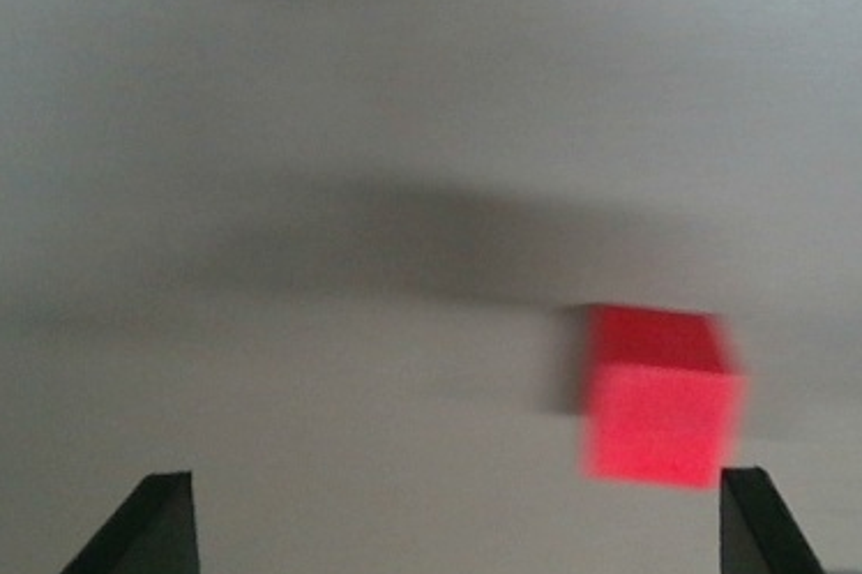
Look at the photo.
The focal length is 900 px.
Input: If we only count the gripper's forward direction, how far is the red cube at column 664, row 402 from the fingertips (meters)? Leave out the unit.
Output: 0.060
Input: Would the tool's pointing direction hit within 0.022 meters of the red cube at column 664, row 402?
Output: no
